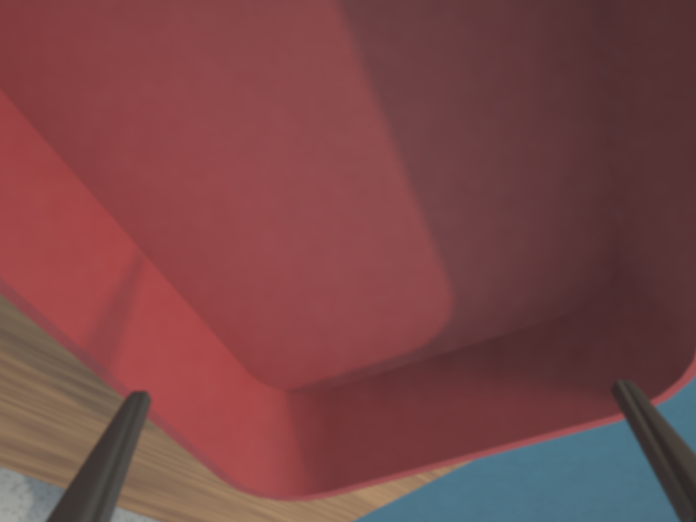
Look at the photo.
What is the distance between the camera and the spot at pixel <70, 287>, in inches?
6.7 inches
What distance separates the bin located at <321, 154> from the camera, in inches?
7.5 inches
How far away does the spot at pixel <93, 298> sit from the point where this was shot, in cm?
17.8 centimeters
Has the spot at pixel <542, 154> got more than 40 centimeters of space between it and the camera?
no
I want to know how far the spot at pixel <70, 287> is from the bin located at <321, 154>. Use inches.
4.0 inches
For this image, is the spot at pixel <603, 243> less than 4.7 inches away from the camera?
no
